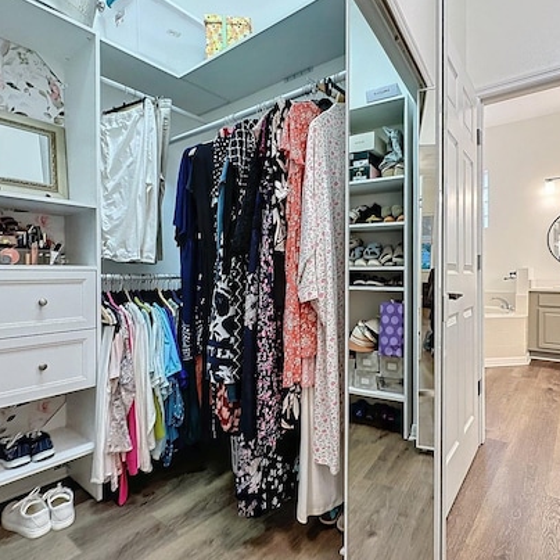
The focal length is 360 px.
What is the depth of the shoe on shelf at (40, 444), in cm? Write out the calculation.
Edge pixels: (37, 430), (43, 460)
True size ≈ 12.0 cm
Size in the image = √((43 - 37)² + (460 - 430)²) = 31 px
Distance = focal length × true size / size in the image = 360 × 12.0 / 31 = 139.4 cm
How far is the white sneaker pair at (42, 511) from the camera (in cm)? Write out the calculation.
Edge pixels: (1, 525), (74, 499)
True size ≈ 29.1 cm
Size in the image = √((74 - 1)² + (525 - 499)²) = 77 px
Distance = focal length × true size / size in the image = 360 × 29.1 / 77 = 136.1 cm
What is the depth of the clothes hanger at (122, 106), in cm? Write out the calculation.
Edge pixels: (102, 115), (146, 97)
True size ≈ 21.8 cm
Size in the image = √((146 - 102)² + (115 - 97)²) = 48 px
Distance = focal length × true size / size in the image = 360 × 21.8 / 48 = 163.5 cm
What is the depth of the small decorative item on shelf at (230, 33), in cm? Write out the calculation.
Edge pixels: (204, 32), (252, 32)
True size ≈ 23.0 cm
Size in the image = 252 - 204 = 48 px
Distance = focal length × true size / size in the image = 360 × 23.0 / 48 = 172.5 cm
